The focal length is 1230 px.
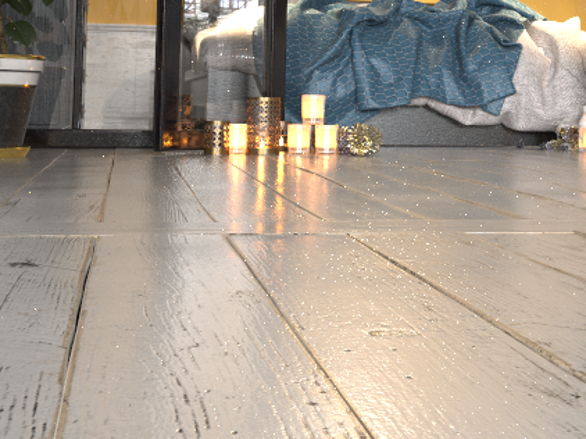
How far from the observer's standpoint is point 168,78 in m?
3.96

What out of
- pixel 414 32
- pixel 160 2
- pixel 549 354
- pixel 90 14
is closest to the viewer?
pixel 549 354

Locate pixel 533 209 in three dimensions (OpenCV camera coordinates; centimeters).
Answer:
(40, -1, 204)

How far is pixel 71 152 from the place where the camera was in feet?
13.5

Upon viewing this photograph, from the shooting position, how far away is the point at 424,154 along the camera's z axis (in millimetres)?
4209

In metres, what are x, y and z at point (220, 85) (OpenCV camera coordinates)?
(-0.25, -0.45, 4.18)

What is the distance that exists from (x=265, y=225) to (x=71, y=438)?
1.09m

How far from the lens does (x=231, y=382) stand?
77 centimetres

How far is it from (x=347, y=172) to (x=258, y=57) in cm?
141

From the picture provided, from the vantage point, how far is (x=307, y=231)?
1.65 metres

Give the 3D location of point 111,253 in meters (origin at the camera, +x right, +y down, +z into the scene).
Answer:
(-0.20, 0.03, 1.41)

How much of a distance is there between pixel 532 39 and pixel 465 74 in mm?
526

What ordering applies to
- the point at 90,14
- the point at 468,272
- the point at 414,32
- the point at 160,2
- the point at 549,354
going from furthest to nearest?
the point at 414,32, the point at 90,14, the point at 160,2, the point at 468,272, the point at 549,354

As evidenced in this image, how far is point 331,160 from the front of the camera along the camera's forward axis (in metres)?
3.73

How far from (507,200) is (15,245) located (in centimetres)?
102

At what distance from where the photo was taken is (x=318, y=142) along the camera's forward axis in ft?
13.5

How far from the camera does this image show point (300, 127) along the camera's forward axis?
13.4ft

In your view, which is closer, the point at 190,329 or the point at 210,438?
the point at 210,438

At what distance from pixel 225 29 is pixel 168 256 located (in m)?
2.89

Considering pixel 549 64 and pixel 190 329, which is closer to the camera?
pixel 190 329

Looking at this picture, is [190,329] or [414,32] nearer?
[190,329]

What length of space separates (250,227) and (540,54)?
3.57m

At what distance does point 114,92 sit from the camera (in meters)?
4.38
